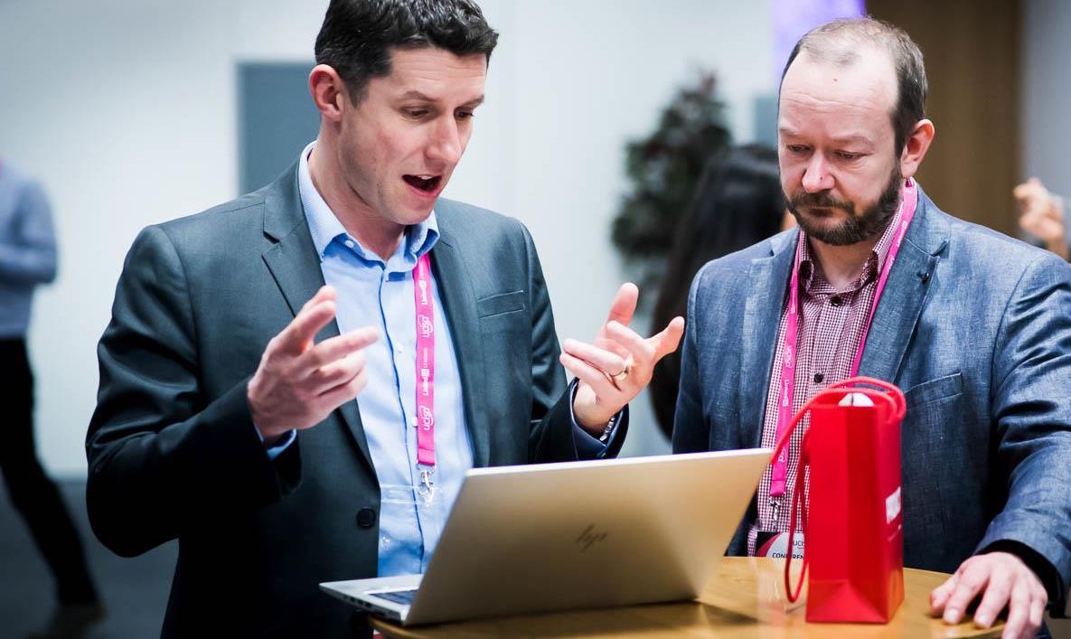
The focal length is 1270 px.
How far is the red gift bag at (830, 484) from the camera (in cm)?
171.8
